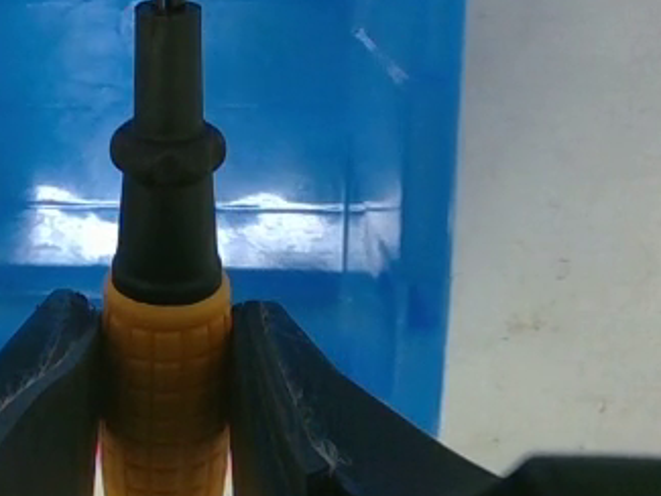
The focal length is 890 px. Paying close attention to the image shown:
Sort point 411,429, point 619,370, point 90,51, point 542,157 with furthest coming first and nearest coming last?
point 619,370
point 542,157
point 90,51
point 411,429

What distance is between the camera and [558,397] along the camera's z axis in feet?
1.073

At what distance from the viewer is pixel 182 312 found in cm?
12.6

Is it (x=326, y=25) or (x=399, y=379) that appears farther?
(x=326, y=25)

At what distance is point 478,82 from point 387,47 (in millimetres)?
88

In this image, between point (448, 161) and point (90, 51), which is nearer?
point (448, 161)

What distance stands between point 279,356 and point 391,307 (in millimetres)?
93

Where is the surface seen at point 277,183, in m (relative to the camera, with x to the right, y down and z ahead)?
(-0.018, -0.021, 0.294)

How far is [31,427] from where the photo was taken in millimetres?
85

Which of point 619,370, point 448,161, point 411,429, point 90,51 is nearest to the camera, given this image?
point 411,429

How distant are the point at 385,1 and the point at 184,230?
0.392ft

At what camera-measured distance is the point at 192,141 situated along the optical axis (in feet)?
0.386

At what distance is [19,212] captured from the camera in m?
0.292

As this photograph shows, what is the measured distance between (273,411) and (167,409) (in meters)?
0.044

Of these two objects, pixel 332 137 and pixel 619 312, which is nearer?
pixel 332 137

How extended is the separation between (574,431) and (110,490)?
22.6cm

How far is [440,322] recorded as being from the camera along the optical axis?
7.55 inches

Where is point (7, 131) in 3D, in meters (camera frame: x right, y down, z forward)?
(-0.108, -0.039, 0.282)

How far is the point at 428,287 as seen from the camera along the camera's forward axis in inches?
7.44

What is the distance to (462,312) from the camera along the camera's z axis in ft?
1.031

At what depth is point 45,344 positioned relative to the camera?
10.9 centimetres

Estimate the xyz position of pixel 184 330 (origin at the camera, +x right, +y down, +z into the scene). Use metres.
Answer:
(-0.021, 0.012, 0.127)

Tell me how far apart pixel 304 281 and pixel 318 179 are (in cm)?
3.6
